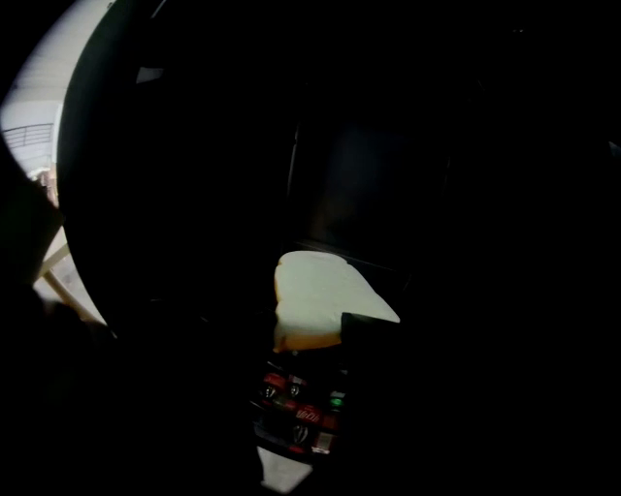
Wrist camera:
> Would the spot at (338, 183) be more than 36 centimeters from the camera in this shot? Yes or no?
No.
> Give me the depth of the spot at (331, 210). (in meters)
0.268 meters.
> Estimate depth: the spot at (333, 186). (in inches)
10.0 inches.
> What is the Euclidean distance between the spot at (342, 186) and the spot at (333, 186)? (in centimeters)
1.6 centimeters.
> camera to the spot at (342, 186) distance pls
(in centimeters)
24.9 centimeters.
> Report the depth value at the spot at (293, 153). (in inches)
10.0 inches.
